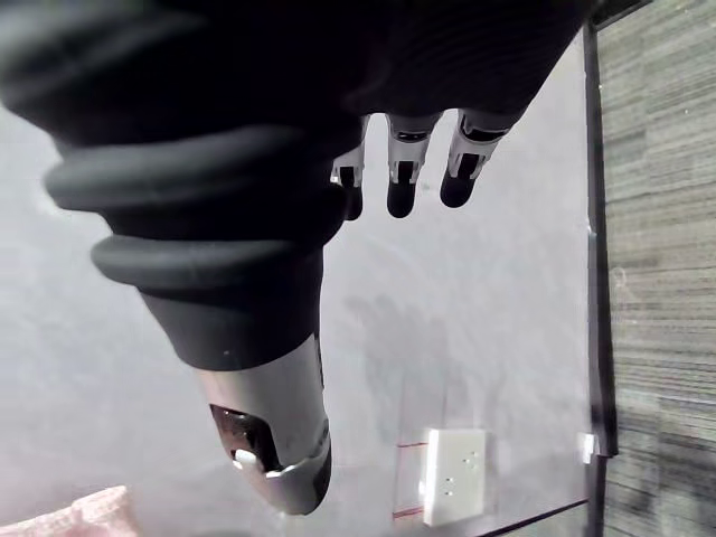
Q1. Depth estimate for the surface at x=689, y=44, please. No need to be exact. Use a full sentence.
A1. Seen from the camera, the surface at x=689, y=44 lies at a depth of 568 millimeters.

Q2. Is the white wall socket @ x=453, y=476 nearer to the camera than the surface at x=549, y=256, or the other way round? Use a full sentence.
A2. In the depth comparison of the surface at x=549, y=256 and the white wall socket @ x=453, y=476, the closer one is the white wall socket @ x=453, y=476.

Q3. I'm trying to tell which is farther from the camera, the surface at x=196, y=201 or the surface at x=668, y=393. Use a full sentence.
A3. Of the pair the surface at x=196, y=201 and the surface at x=668, y=393, the one farther out is the surface at x=668, y=393.

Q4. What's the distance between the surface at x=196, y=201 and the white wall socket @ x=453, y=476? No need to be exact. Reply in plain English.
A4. Straight-line distance, the surface at x=196, y=201 to the white wall socket @ x=453, y=476: 383 millimeters.

